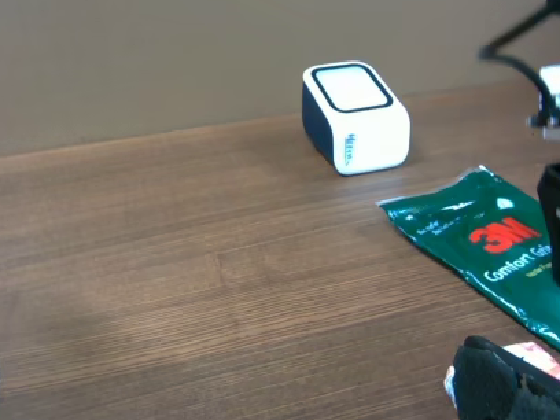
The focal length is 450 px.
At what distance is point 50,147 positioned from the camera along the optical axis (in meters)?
0.56

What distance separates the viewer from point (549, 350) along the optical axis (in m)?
0.30

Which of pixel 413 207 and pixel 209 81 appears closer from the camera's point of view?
pixel 413 207

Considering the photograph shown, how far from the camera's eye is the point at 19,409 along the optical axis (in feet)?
0.83

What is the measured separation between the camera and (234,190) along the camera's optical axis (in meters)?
0.47

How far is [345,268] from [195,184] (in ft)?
0.65

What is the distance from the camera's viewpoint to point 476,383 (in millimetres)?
89

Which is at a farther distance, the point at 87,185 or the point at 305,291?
the point at 87,185

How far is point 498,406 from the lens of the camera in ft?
0.27

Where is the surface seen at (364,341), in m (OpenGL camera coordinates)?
(0.055, -0.087, -0.304)

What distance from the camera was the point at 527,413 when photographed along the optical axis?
0.249 ft

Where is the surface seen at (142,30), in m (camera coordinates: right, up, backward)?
(-0.168, 0.218, -0.523)

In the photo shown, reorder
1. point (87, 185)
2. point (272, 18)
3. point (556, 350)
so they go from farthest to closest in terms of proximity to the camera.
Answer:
point (272, 18) → point (87, 185) → point (556, 350)

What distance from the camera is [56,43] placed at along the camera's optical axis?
0.50 meters

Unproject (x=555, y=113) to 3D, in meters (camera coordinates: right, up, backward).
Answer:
(0.192, 0.068, -0.335)

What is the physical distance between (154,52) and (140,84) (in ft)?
0.14

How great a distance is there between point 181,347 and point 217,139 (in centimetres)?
33.4

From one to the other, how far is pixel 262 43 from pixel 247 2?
5.5cm

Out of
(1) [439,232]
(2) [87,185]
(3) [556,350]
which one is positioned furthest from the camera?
(2) [87,185]

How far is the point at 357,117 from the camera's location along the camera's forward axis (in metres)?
0.47

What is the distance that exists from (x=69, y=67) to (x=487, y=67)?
23.86 inches

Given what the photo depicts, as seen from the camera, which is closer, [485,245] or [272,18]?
[485,245]

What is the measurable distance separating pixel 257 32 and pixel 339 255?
33.7 centimetres
